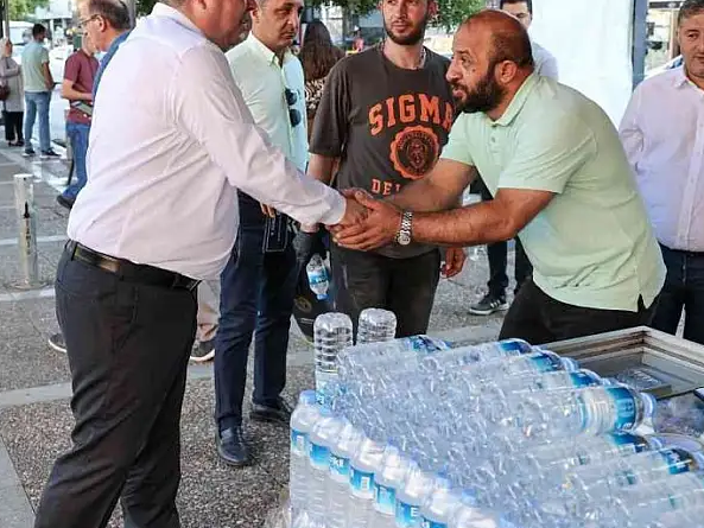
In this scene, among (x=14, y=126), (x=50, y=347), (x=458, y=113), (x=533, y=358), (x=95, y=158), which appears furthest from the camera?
(x=14, y=126)

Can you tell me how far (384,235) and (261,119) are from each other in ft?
4.83

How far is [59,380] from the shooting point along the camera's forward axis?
535 centimetres

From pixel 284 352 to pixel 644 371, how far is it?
2203mm

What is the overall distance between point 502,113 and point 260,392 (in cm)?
216

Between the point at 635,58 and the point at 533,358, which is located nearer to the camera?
the point at 533,358

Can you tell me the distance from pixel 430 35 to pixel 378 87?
3311cm

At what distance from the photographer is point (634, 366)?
289 centimetres

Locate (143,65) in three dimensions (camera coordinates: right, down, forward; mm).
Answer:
(-576, -547, 2627)

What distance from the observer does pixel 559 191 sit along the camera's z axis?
3.01m

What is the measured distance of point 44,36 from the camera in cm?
1399

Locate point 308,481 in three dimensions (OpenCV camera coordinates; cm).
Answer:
(-9, 44, 199)

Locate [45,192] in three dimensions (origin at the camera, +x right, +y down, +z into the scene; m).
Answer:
(-3.78, -0.88, 11.71)

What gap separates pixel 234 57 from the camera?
4.36 m

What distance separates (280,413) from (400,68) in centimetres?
176

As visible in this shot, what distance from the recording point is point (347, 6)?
49.8 feet

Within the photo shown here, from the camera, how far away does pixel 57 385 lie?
5276mm

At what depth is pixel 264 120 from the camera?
4383mm

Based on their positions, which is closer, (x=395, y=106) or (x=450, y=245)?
(x=450, y=245)

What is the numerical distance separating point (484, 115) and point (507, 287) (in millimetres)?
4026

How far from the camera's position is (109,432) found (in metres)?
2.78

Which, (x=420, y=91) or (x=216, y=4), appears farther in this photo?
(x=420, y=91)

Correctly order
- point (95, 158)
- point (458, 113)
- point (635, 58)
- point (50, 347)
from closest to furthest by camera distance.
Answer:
point (95, 158) → point (458, 113) → point (50, 347) → point (635, 58)
